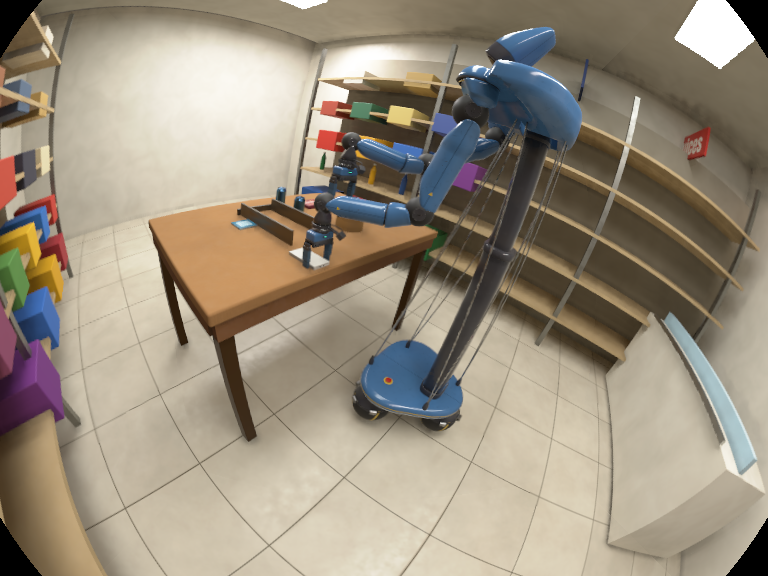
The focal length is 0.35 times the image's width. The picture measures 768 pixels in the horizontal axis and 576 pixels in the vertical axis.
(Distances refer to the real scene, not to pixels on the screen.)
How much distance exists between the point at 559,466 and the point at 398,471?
109.9 cm

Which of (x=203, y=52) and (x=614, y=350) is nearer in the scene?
(x=614, y=350)

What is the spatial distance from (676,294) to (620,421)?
5.535 ft

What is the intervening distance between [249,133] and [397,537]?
5280 millimetres

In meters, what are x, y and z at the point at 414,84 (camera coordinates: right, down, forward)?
(0.316, -2.109, 2.229)

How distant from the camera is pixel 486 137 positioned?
3.250 feet

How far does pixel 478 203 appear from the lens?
9.440 ft

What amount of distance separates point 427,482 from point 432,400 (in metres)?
0.445

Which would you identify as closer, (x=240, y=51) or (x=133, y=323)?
(x=133, y=323)

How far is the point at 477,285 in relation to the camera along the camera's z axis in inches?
38.42

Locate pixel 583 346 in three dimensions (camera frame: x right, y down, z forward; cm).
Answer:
(239.9, 70.3, 257.2)

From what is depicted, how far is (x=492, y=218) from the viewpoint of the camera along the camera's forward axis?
2.840 m

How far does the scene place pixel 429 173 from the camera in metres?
0.750

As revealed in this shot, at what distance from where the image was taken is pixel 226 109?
310.4 cm

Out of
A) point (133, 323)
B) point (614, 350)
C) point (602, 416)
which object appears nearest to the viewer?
point (133, 323)

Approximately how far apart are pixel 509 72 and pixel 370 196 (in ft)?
10.945

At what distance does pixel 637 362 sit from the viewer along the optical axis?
159.8cm

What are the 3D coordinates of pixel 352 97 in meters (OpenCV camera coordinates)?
(-0.466, -2.819, 3.283)

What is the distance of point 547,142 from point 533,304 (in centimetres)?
197.2

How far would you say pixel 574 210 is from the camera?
7.449ft

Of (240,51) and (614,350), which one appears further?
(240,51)

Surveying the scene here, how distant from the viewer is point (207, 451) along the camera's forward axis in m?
0.938

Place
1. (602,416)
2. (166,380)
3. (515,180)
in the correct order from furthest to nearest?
(602,416) → (166,380) → (515,180)
